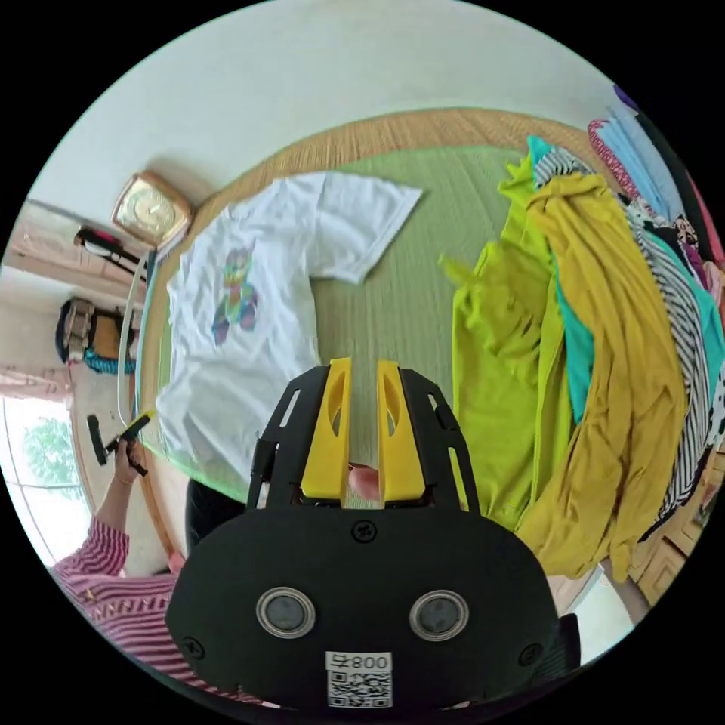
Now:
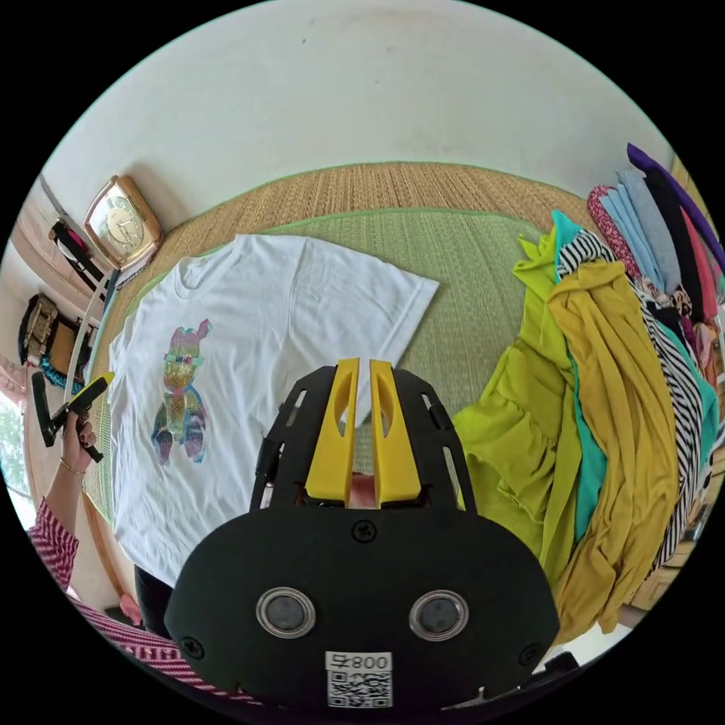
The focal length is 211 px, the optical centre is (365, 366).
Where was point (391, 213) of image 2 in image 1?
[391, 156]
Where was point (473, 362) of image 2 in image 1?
[461, 257]
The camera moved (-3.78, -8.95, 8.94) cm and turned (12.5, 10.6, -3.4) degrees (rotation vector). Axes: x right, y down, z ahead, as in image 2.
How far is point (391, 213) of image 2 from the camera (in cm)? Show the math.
Same point in image 1: (391, 156)
Lens distortion: too large to triangulate
Depth by eye ~ 35.9 cm
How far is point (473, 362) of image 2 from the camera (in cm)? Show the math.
Same point in image 1: (461, 257)
Lens distortion: too large to triangulate
Depth by eye ~ 25.1 cm
